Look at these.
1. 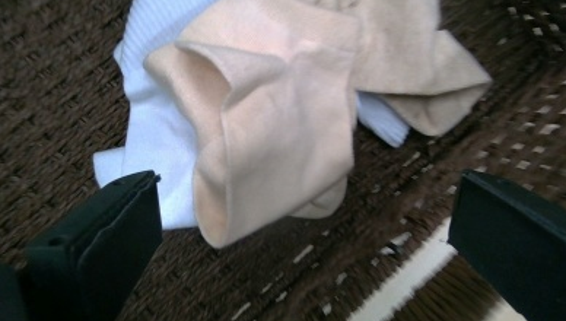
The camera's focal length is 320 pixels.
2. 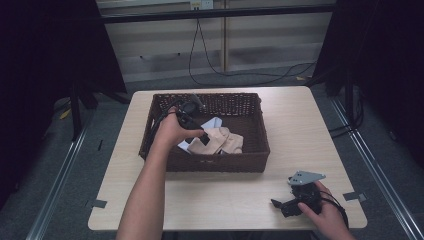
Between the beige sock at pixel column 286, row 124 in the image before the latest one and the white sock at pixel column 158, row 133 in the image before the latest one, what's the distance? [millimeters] 75
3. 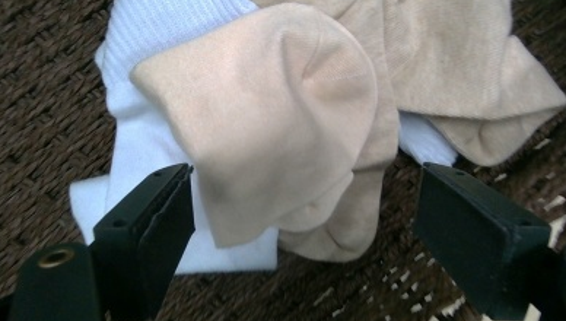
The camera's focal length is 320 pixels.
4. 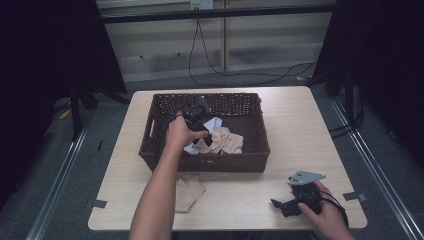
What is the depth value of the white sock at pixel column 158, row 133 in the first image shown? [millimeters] 179
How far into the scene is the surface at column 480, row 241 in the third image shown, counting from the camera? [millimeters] 71
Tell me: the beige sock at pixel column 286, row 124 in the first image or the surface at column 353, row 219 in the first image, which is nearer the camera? beige sock at pixel column 286, row 124 in the first image
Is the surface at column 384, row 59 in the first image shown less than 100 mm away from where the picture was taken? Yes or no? No.
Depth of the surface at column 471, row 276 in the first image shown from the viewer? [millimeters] 121
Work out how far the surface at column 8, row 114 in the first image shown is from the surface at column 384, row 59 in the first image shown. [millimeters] 218
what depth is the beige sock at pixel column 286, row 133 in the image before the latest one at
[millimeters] 119
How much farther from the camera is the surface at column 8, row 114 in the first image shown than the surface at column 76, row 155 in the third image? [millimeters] 25
